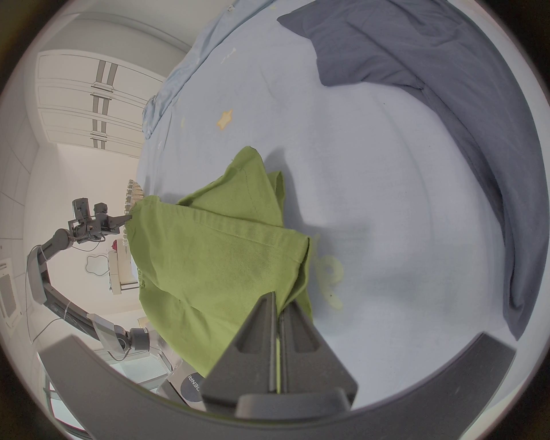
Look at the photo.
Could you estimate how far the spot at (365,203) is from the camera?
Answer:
0.084 meters
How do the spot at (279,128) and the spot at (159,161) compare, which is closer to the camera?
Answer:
the spot at (279,128)
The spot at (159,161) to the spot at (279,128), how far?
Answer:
0.454 meters
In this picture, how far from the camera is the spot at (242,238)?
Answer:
0.111 meters
